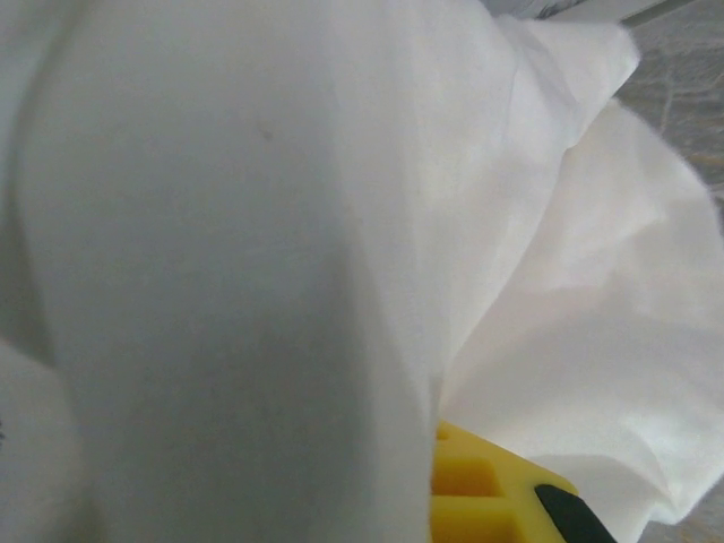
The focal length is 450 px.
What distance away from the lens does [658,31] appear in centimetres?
22.9

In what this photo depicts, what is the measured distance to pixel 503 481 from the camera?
0.064m

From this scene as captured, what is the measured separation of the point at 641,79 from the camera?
8.83 inches

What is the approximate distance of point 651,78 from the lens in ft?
0.735

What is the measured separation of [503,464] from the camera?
0.225ft

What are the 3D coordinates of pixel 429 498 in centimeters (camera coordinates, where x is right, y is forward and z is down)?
(0.8, 5.9, 3.0)

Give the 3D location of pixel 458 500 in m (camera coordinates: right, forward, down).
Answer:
(0.012, 0.059, 0.031)

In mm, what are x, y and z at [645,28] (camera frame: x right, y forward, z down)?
(146, 231, -128)

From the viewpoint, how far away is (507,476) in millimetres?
65

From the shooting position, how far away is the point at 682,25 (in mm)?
229

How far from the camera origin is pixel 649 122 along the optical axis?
8.60 inches

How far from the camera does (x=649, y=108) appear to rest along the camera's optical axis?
22.1cm
